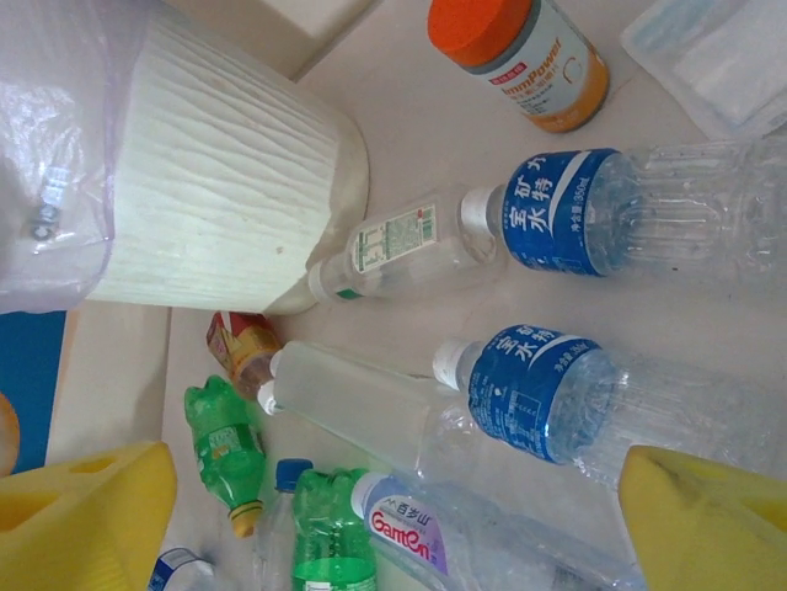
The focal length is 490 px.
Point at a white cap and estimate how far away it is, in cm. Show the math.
Location: (449, 353)
Opposite edges: (442, 383), (456, 338)
Size in the image = √((456 - 442)² + (383 - 338)²) = 47 px
Actual size ≈ 2.8 cm
Distance = focal length × actual size / size in the image = 490 × 2.8 / 47 = 29.2 cm
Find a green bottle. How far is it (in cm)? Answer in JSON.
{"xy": [335, 554], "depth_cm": 32.4}
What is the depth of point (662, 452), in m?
0.086
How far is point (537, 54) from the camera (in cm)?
24.2
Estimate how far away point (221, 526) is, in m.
0.531
